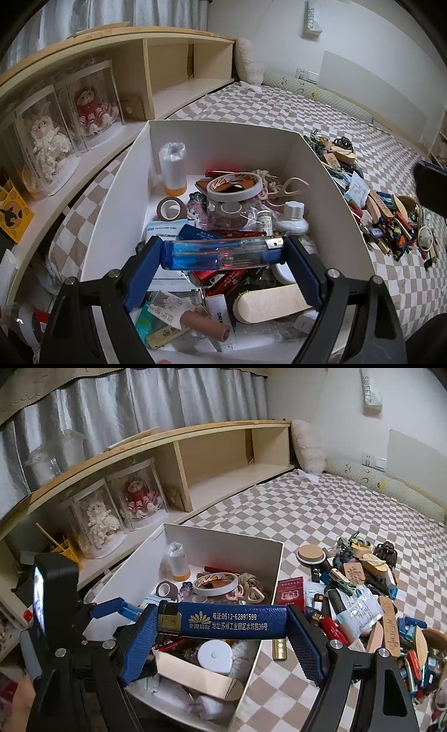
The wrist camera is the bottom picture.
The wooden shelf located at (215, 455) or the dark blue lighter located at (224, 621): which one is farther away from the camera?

It would be the wooden shelf.

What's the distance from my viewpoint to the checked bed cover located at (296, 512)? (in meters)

0.626 m or so.

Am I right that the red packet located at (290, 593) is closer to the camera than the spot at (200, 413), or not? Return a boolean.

True

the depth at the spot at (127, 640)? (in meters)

0.073 m or so.

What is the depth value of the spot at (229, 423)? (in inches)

That's 22.2 in.

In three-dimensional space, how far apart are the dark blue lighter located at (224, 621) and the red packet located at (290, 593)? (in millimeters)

approx 276 mm

